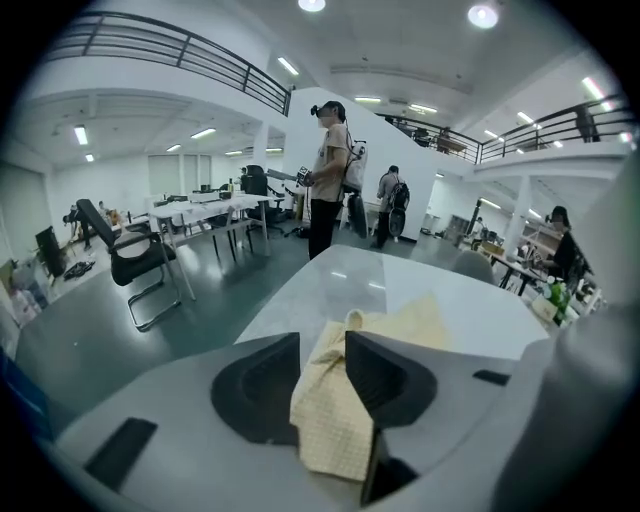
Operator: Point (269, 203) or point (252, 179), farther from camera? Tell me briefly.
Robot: I think point (269, 203).
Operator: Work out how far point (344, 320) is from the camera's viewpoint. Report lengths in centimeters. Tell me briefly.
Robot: Close to 26 cm.
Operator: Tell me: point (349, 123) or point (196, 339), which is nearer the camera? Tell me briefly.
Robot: Point (196, 339) sits closer.
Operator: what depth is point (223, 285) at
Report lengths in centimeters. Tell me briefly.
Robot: I'd say 132 cm.
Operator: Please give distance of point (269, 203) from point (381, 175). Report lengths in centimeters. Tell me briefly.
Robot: Somewhere around 262 cm.
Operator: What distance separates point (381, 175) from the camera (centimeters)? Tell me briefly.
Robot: It's 318 cm away.
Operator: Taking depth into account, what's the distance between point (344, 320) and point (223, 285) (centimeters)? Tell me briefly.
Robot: approx 147 cm
